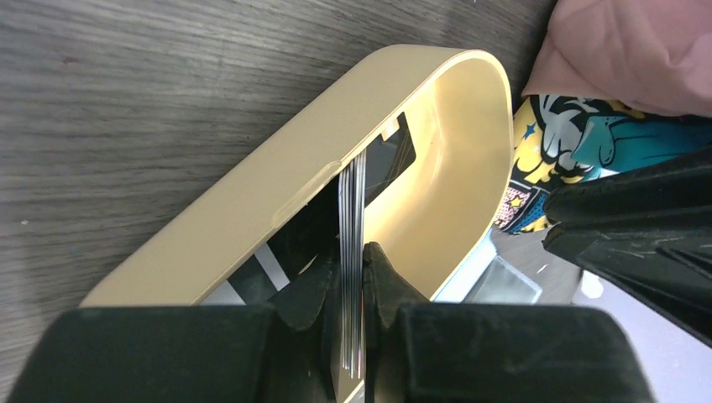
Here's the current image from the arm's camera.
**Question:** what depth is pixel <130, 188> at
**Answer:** 10.8 cm

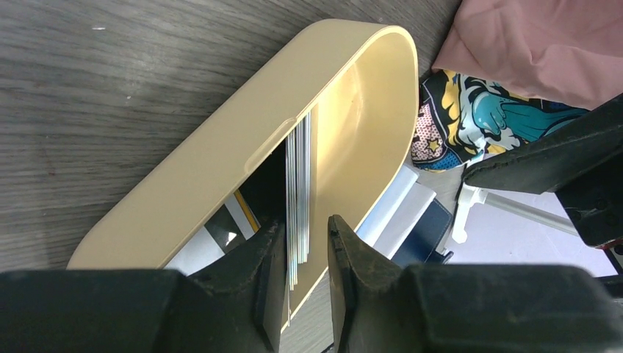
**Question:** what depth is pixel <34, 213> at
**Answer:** 10.0 cm

